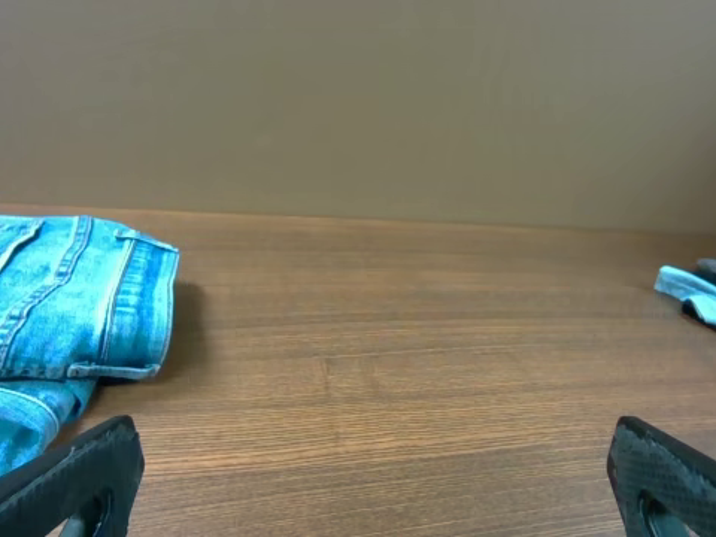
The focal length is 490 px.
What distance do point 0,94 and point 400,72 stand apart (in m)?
0.418

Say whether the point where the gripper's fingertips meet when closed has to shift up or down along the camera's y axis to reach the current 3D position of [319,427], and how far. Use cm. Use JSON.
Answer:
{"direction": "down", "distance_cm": 7.2}

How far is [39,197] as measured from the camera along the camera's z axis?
0.561 m

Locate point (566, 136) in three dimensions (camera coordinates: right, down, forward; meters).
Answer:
(0.281, -0.178, 0.638)

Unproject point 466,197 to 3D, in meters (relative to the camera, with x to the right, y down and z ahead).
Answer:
(0.149, -0.097, 0.660)

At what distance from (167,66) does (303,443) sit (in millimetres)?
417

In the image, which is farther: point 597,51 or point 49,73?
point 597,51

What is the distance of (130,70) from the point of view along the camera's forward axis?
0.511 meters

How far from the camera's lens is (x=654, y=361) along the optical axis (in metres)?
0.441

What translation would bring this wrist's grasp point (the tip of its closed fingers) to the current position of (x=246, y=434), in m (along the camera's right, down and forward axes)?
(-0.074, 0.073, 0.218)

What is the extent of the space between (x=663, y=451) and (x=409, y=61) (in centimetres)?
54.7

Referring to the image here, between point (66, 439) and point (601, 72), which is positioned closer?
point (66, 439)

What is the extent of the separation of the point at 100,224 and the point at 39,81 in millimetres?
208

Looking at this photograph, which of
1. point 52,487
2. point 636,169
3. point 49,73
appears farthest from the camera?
point 636,169

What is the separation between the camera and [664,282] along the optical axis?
1.844 ft

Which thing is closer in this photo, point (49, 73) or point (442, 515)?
point (442, 515)

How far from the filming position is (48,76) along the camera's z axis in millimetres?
502

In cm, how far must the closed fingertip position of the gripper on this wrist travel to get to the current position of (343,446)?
23.4

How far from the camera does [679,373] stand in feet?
1.409

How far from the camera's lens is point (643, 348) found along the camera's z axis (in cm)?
45.9

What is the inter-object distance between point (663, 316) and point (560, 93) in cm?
30.1

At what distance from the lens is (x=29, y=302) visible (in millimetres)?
308

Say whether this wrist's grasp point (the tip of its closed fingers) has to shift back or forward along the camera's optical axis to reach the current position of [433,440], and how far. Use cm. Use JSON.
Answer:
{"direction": "forward", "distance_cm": 23.1}

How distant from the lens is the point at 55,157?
1.780 feet

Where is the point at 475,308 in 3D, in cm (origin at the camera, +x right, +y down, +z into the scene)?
(11.8, 4.0, 48.2)

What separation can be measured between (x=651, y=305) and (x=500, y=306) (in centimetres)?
19.6

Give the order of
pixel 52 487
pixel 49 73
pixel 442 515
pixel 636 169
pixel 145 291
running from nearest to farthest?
pixel 52 487
pixel 442 515
pixel 145 291
pixel 49 73
pixel 636 169
